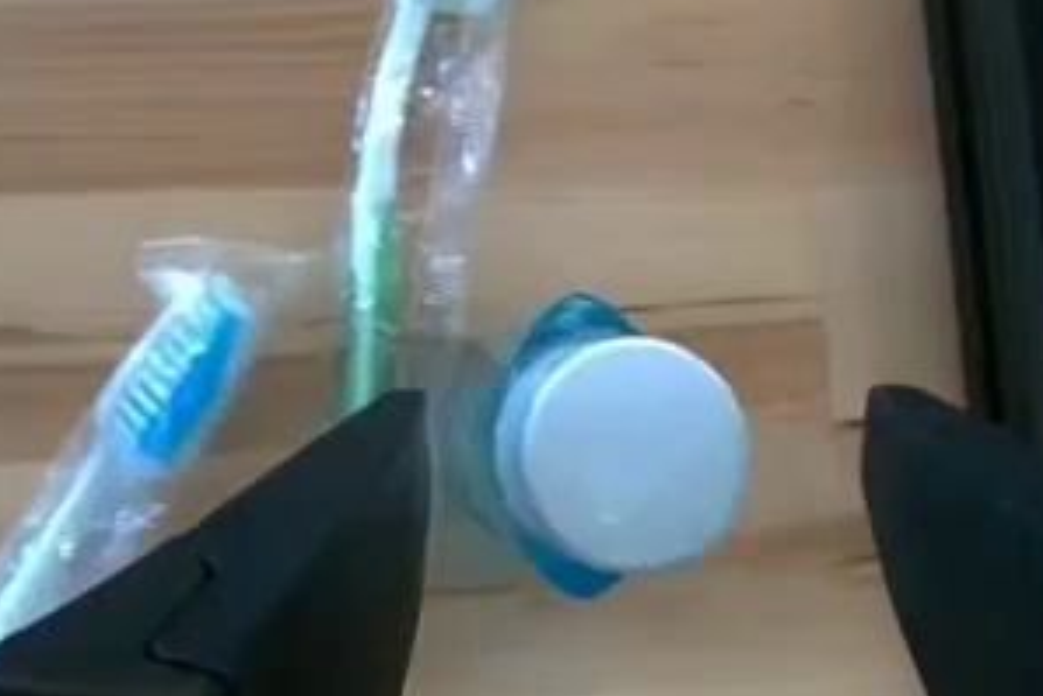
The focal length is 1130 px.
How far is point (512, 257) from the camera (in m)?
0.195
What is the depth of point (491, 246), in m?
0.194
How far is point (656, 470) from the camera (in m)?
0.110
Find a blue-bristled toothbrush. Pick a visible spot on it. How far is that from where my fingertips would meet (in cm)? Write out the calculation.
Where the fingertips would meet: pixel (668, 422), depth ≈ 10.9 cm
Blue-bristled toothbrush: pixel (96, 512), depth ≈ 17.4 cm
Ahead = object depth − fingertip depth = 17.4 − 10.9 = 6.5 cm
Right of the fingertips ≈ -8.2 cm
Down from the fingertips ≈ 2.5 cm
Straight-line distance = √(ahead² + right² + down²) = √(6.5² + (-8.2)² + 2.5²) = 10.8 cm
